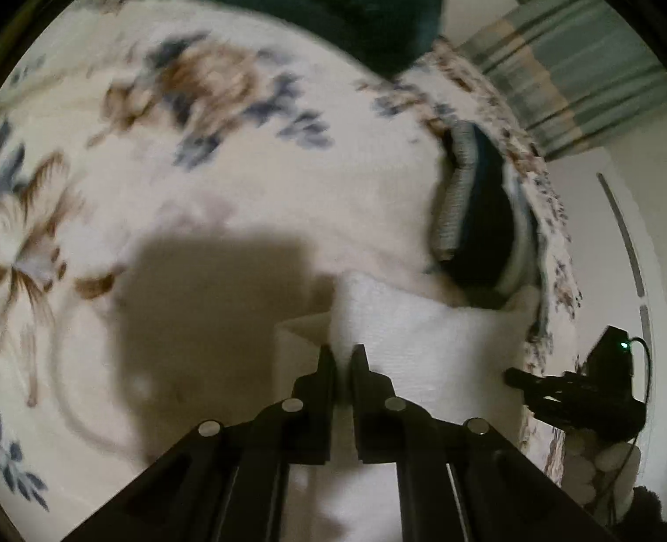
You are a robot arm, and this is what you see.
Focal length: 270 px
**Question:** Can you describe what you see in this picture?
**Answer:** A black gripper reaches toward a white cloth lying on a cream floral fabric, with a dark striped item nearby and another black device held by a light-coloured glove or hand at the right.

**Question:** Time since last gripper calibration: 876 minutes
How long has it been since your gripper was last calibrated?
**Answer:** 876 minutes

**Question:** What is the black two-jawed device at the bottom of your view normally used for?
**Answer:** Gripping and picking up objects

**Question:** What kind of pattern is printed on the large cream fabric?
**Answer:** Flowers and leaves

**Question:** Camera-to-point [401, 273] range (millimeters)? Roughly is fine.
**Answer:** 206 mm

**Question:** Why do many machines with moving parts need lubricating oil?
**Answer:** Oil reduces friction and wear between the parts that rub together.

